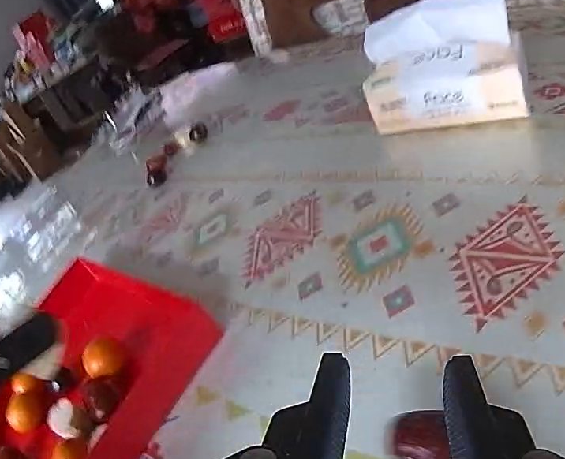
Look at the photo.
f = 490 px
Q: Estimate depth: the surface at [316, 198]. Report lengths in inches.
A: 16.4
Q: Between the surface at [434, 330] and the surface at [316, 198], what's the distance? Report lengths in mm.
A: 186
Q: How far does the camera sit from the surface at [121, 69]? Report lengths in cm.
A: 344.4
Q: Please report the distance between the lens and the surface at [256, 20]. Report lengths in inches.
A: 40.6
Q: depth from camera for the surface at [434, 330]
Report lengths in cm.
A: 26.0
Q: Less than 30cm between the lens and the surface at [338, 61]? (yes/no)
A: No.
